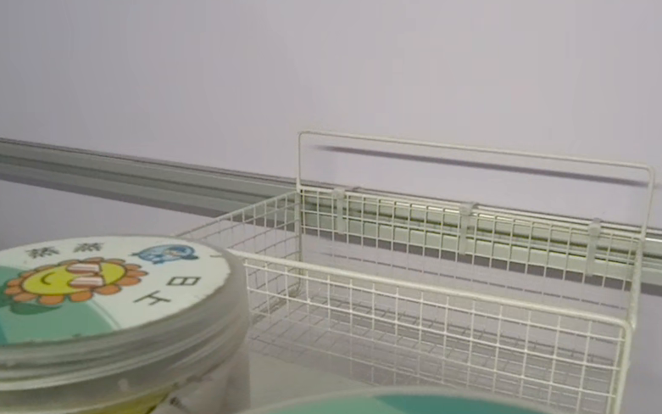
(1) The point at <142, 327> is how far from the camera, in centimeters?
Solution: 13.1 centimeters.
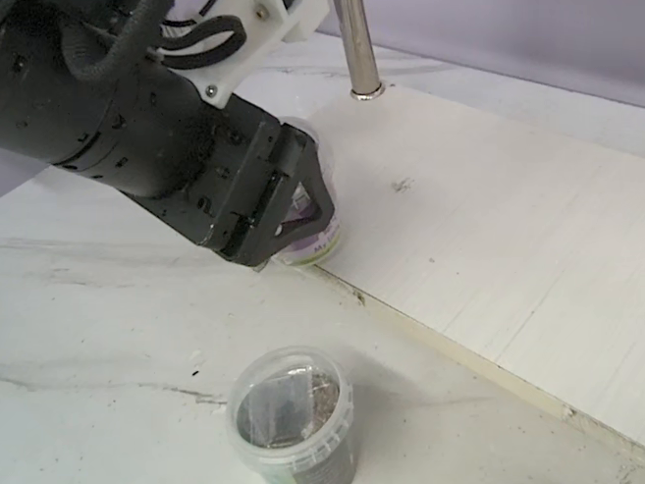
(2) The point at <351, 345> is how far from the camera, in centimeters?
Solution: 47.0 centimeters.
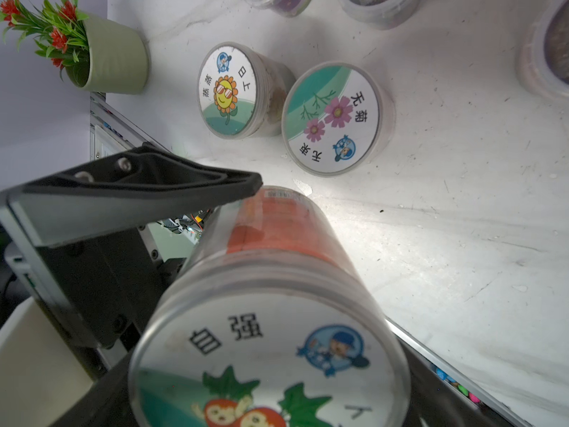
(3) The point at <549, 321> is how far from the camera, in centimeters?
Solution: 23.7 centimeters.
